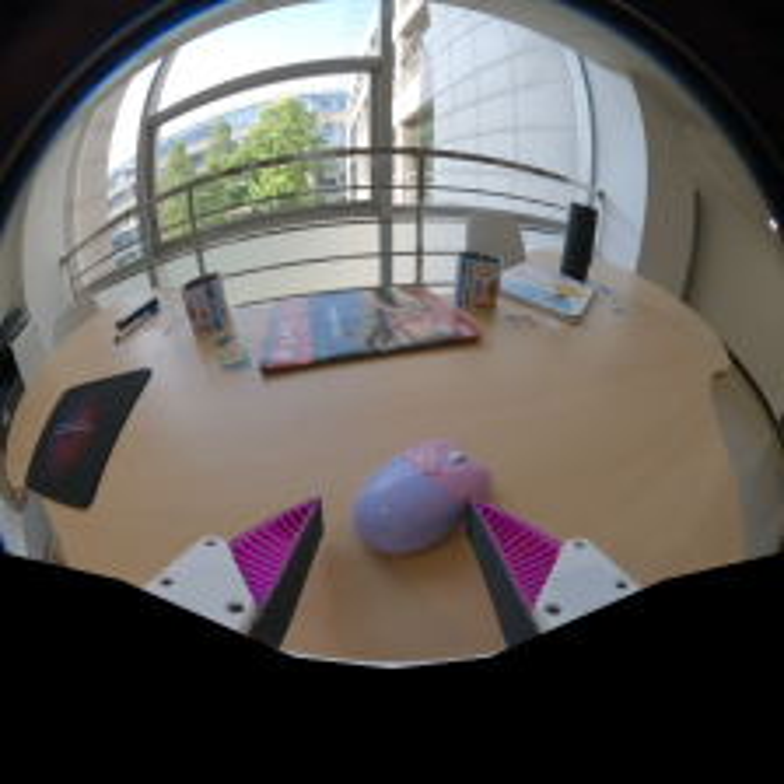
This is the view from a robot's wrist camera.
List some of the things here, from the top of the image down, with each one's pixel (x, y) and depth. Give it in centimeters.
1. white chair: [495, 232]; 129.9 cm
2. black cylindrical speaker: [579, 243]; 59.7 cm
3. white illustrated booklet: [530, 285]; 55.8 cm
4. colorful board game box: [379, 320]; 42.5 cm
5. purple computer mouse: [418, 495]; 17.4 cm

